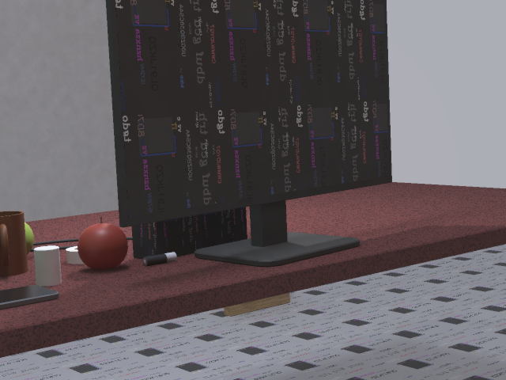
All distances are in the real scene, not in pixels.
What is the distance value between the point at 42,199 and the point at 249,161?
3.823 metres

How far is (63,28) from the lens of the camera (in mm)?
5035

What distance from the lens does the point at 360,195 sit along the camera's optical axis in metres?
2.070

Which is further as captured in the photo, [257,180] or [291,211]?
[291,211]

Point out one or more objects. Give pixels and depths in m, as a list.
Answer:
- monitor (247, 113): 1.316 m
- battery (159, 259): 1.309 m

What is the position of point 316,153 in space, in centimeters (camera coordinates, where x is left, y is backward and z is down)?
(-10.0, -143.0, -5.7)

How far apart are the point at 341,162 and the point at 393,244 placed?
6.57 inches

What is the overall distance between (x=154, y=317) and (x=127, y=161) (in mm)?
209

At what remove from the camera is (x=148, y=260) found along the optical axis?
1.299 meters

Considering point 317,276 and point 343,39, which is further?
point 343,39

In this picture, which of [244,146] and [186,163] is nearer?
[186,163]

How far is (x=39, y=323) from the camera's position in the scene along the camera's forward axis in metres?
0.996

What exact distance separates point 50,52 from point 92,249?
12.824 ft

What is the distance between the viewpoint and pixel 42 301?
109.7 cm

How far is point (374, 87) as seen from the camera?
1.531 m

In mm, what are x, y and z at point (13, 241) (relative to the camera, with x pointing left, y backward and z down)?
(338, -1279, 73)

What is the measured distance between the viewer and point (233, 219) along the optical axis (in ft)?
4.783

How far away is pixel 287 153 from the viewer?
138.0 cm
